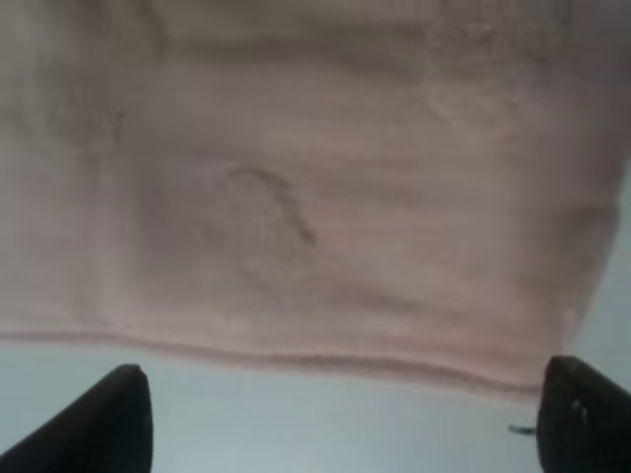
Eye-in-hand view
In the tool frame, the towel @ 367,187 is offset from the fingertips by 8 mm to the right, 30 mm up and 40 mm forward.
